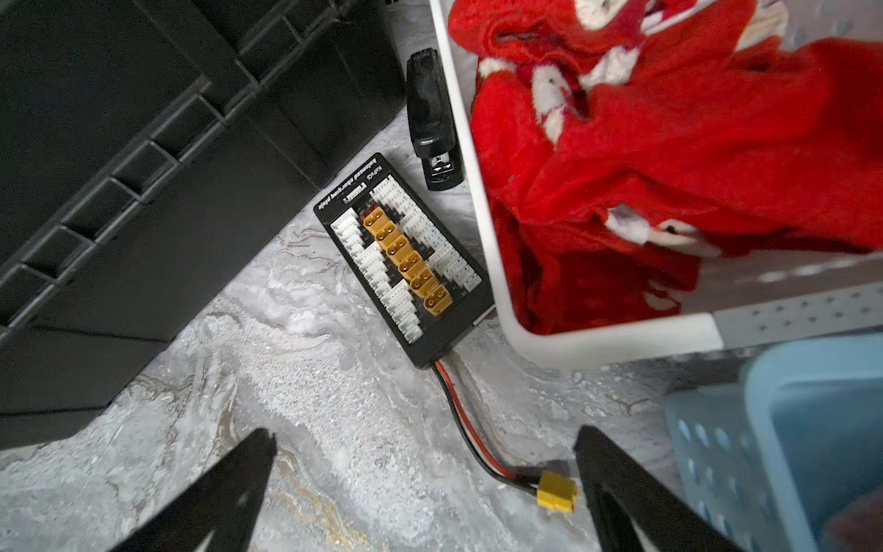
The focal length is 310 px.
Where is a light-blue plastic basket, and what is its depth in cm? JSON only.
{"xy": [743, 420], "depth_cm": 9.8}
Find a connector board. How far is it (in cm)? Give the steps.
Location: (424, 282)
Endpoints: (365, 290), (443, 225)
Apparent size = sqrt((443 - 365)**2 + (290 - 225)**2) = 102 px
Real size ~ 6.6 cm
Distance from the camera = focal length * real size / apparent size = 310 * 6.6 / 102 = 20.1 cm
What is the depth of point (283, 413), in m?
0.213
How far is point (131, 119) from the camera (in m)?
0.152
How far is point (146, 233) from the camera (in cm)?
18.4
